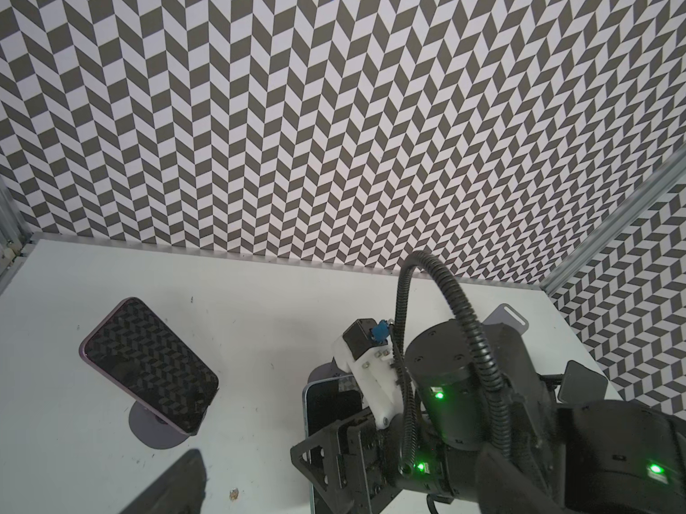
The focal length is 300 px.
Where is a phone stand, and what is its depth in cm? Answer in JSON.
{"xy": [151, 429], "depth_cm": 37.0}
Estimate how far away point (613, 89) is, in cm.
49.7
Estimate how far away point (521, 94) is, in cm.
48.3
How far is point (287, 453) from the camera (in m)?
0.396
